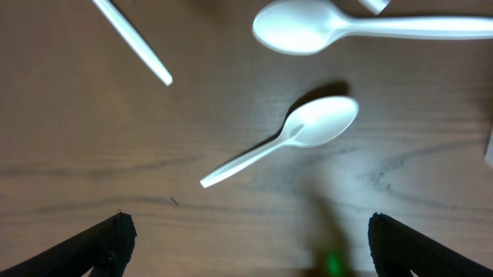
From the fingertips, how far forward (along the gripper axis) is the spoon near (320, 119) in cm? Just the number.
12
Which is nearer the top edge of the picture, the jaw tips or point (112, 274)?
The jaw tips.
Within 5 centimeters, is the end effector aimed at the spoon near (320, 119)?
No.
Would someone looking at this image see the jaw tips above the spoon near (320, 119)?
No.
